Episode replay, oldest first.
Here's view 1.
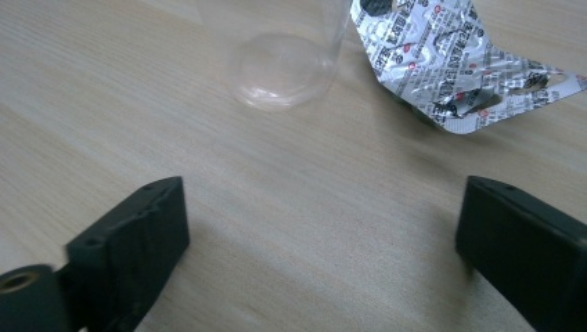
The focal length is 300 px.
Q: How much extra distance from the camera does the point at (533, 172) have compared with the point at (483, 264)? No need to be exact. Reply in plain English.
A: The difference in camera distance, the point at (533, 172) minus the point at (483, 264), is 4 cm.
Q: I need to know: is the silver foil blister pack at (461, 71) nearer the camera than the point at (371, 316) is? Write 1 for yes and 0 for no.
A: 0
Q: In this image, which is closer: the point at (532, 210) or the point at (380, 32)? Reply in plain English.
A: Of the two, the point at (532, 210) and the point at (380, 32), the one nearest the camera is the point at (532, 210).
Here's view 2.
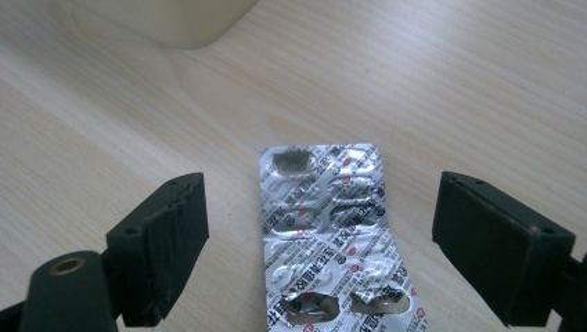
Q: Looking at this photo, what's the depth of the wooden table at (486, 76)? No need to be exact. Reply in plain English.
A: From where the picture was taken, the wooden table at (486, 76) is about 19 cm away.
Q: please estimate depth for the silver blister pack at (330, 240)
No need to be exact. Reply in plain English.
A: The silver blister pack at (330, 240) appears at a camera distance of 13 cm.
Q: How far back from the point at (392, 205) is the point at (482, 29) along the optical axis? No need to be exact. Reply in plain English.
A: The point at (482, 29) is farther from the camera than the point at (392, 205) by 6 cm.
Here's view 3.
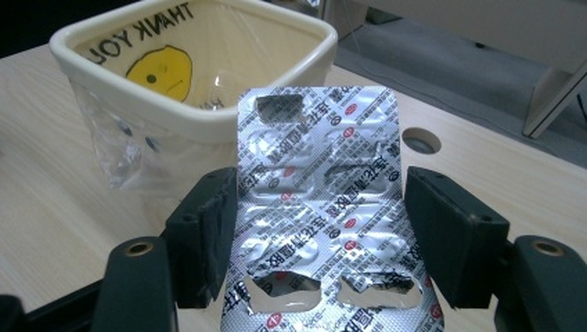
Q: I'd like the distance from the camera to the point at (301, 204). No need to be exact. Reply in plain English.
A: The distance from the camera to the point at (301, 204) is 9 cm.
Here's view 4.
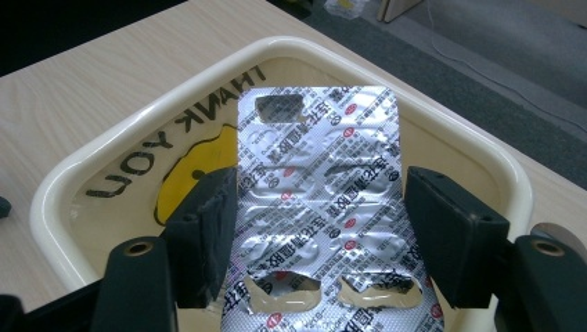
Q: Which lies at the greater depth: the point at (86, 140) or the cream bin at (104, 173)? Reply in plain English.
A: Ranking the point at (86, 140) and the cream bin at (104, 173) by depth, the farther comes out as the point at (86, 140).
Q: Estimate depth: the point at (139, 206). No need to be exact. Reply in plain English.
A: The camera sees the point at (139, 206) at a depth of 16 cm.
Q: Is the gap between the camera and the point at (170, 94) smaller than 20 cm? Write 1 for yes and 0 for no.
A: 1
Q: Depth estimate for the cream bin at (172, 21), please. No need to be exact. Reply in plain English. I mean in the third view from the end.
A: The estimated depth of the cream bin at (172, 21) from the camera is 16 cm.
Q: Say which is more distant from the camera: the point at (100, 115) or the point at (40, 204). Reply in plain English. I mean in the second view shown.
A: Of the point at (100, 115) and the point at (40, 204), the one with the larger depth is the point at (100, 115).
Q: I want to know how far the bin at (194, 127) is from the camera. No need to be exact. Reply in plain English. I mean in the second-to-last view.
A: The range from the camera to the bin at (194, 127) is 16 cm.
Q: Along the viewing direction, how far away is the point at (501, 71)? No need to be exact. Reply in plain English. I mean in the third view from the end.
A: The distance between the lens and the point at (501, 71) is 20 cm.
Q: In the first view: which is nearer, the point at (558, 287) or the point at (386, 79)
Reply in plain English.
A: Looking at the point at (558, 287) and the point at (386, 79), the camera sits closer to the point at (558, 287).
